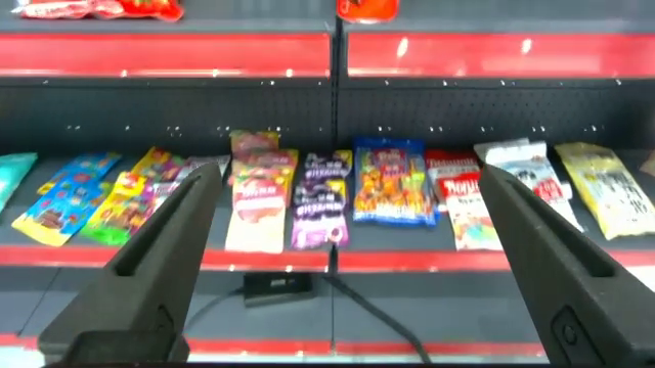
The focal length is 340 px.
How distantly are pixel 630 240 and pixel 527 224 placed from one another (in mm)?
760

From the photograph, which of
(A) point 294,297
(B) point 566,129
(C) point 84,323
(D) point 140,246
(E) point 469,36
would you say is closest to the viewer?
(C) point 84,323

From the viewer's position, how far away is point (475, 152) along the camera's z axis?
775mm

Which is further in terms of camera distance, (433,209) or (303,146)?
(303,146)

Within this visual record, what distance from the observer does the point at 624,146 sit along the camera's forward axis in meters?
0.80

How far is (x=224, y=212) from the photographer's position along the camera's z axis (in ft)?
2.21

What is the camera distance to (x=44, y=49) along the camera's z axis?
0.34 meters

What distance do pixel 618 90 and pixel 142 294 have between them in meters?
0.93

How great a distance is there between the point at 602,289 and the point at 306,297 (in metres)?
0.91

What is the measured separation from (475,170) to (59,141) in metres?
0.95

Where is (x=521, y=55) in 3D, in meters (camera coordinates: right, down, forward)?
(0.191, -0.132, 0.323)

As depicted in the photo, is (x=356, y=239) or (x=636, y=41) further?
(x=356, y=239)

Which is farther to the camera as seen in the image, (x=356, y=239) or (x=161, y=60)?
(x=356, y=239)

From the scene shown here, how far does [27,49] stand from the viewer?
34.1 cm

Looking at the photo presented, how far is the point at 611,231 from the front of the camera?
0.63 meters

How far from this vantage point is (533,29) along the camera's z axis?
0.32 m

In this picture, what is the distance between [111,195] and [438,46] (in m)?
0.68

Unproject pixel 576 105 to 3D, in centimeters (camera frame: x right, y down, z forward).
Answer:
(54.4, -18.6, 71.9)

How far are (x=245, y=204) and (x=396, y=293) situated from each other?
543 millimetres

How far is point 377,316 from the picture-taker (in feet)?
3.00

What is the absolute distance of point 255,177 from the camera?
0.69 m

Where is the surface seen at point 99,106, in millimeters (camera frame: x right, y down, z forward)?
(-484, -182, 717)

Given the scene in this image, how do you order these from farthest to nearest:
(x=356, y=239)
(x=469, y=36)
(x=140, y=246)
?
(x=356, y=239)
(x=469, y=36)
(x=140, y=246)
